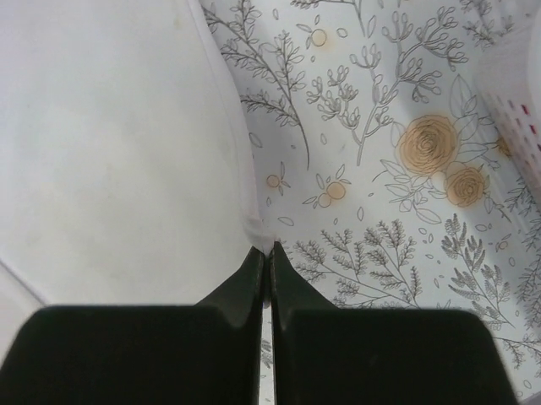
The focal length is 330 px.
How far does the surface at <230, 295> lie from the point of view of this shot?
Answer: about 0.086 meters
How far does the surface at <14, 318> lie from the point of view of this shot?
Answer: about 0.241 meters
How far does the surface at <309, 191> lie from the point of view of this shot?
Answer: about 0.221 meters
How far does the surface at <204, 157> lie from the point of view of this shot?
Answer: about 0.208 meters
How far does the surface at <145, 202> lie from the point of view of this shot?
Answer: about 0.216 meters
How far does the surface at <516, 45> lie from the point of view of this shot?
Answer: about 0.175 meters
